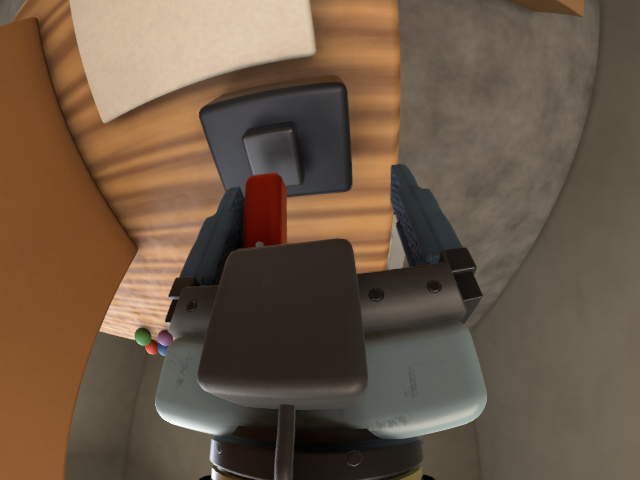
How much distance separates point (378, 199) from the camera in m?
0.293

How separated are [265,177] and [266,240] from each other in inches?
1.55

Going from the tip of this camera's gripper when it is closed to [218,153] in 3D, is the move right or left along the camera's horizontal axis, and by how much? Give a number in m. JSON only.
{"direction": "left", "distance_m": 0.083}

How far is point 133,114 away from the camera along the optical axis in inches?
7.89

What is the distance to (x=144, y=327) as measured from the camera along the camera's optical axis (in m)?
0.621

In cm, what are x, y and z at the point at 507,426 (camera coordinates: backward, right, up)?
(-136.8, 178.1, -177.2)

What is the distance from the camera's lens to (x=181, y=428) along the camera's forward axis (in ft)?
7.317

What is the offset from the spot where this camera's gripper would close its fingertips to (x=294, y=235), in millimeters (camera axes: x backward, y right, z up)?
(-181, -33, -24)

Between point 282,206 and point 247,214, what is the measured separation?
0.069 ft

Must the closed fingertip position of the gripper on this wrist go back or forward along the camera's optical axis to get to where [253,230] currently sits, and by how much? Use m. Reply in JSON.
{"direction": "back", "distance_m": 0.021}

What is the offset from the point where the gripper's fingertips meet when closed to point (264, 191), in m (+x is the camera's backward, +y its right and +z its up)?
(0.016, -0.030, -0.002)

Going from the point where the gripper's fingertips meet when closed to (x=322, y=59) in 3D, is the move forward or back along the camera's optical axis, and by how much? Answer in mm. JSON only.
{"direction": "forward", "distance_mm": 26}

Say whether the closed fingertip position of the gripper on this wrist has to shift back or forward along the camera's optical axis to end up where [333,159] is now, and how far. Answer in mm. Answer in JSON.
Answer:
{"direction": "forward", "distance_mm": 38}

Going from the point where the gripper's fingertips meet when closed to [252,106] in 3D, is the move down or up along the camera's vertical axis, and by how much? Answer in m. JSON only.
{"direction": "up", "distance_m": 0.069}

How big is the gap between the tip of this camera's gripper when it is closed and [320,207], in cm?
14.7

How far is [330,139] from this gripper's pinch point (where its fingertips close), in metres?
0.055

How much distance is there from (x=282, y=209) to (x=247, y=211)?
0.067 feet

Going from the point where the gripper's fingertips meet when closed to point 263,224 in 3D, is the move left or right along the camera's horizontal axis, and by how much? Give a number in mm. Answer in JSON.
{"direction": "left", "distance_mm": 29}

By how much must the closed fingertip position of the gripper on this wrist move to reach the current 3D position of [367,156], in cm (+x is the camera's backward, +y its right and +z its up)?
(-9.8, 5.4, 6.0)

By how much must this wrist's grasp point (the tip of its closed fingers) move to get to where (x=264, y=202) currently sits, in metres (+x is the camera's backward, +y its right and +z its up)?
(0.017, -0.030, -0.009)
